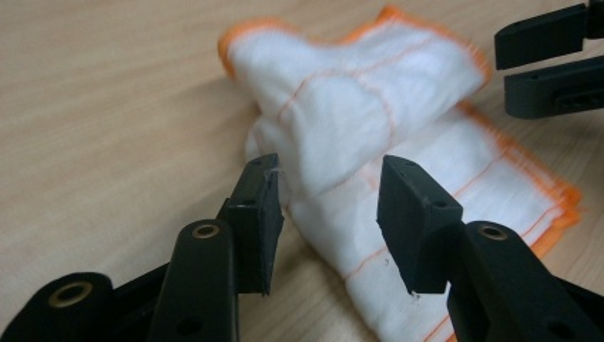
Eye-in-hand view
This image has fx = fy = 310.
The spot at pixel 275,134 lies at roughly 10.7 cm from the camera.
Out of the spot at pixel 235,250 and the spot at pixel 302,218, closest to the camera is the spot at pixel 235,250.
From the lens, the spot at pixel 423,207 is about 7.2 cm away.
